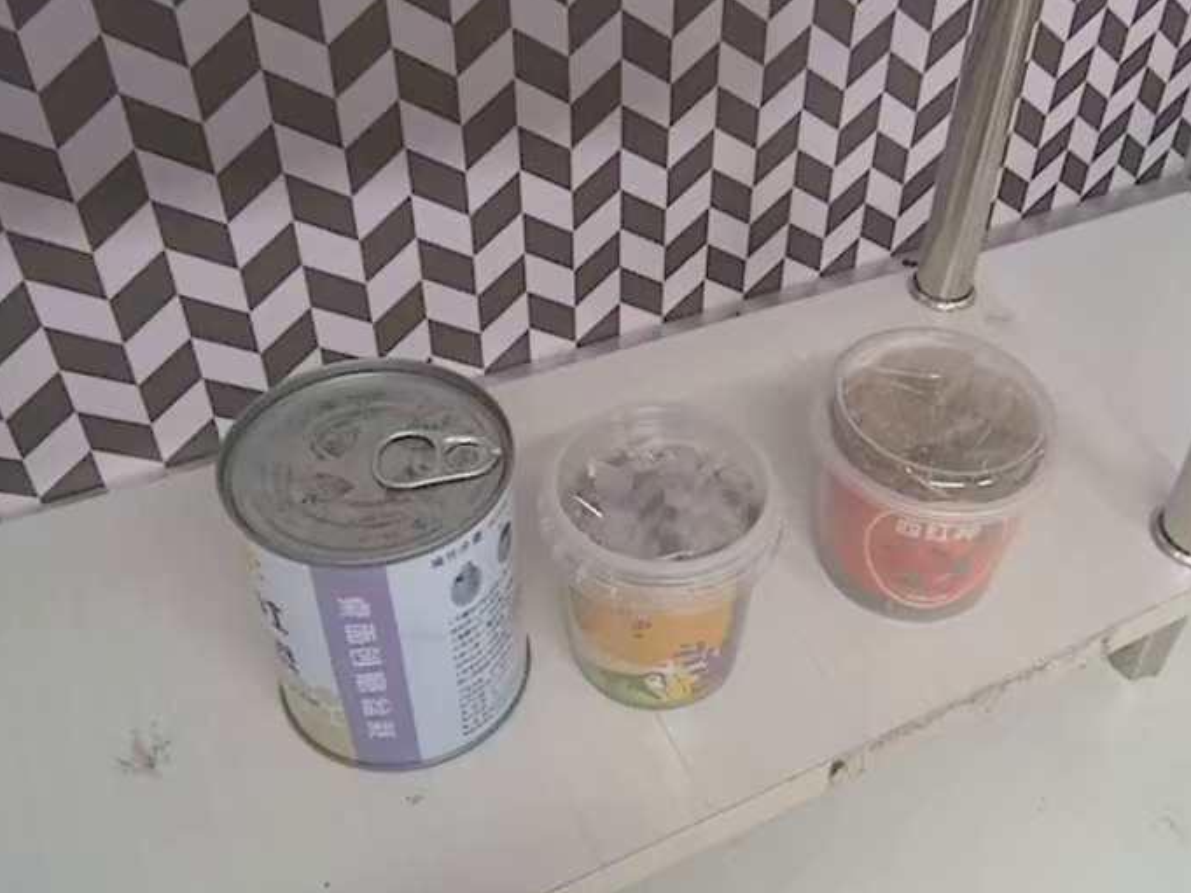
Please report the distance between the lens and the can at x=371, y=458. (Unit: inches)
12.0
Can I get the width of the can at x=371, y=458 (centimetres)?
6.4
